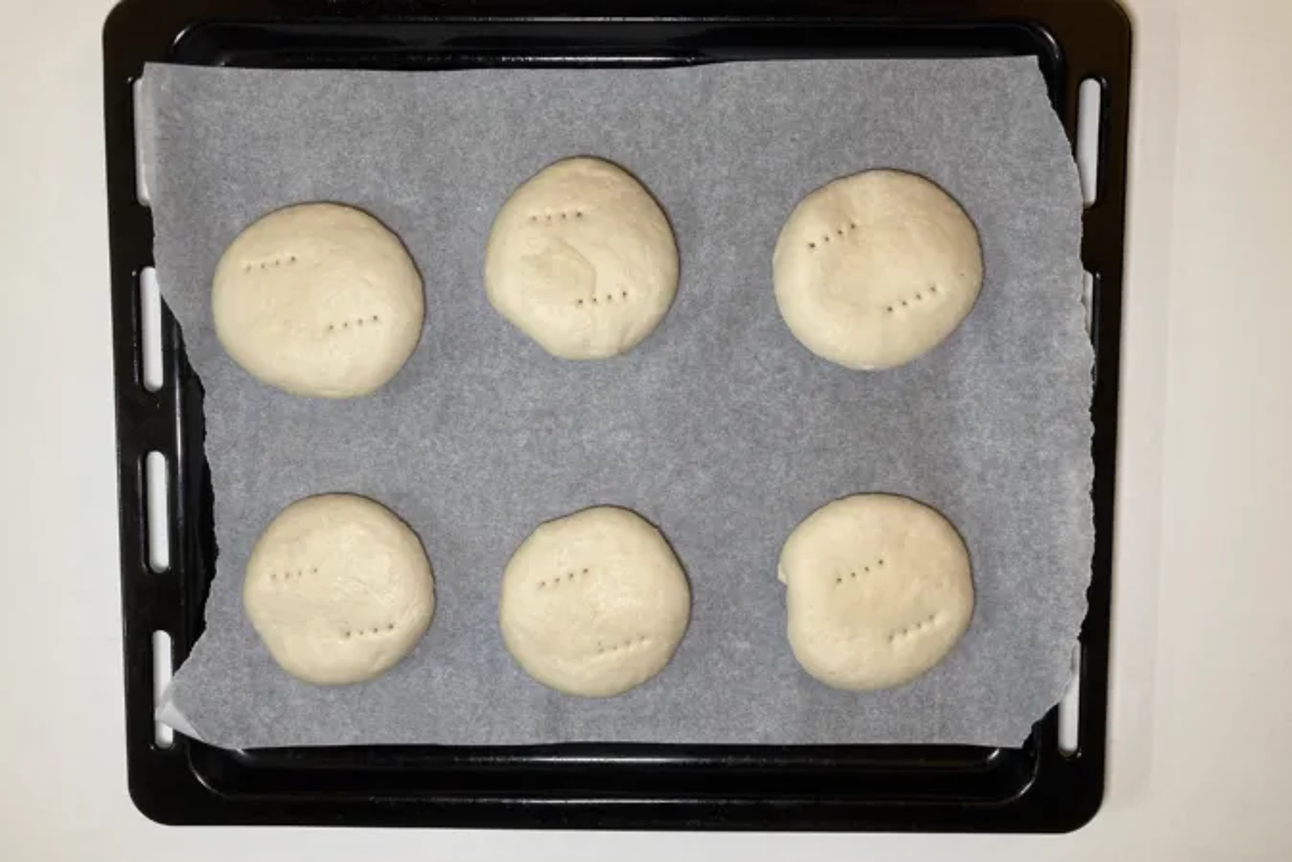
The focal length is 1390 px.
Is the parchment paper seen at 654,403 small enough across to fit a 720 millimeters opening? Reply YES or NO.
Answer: YES
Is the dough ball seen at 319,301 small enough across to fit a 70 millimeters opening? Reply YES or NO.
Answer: NO
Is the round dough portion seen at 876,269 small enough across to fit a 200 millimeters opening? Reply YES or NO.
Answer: YES
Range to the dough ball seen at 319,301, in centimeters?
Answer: ~62.2 centimeters
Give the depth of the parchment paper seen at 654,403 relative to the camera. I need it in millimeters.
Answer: ~646 millimeters
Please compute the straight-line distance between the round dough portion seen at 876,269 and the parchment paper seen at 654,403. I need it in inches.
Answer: ~4.6 inches
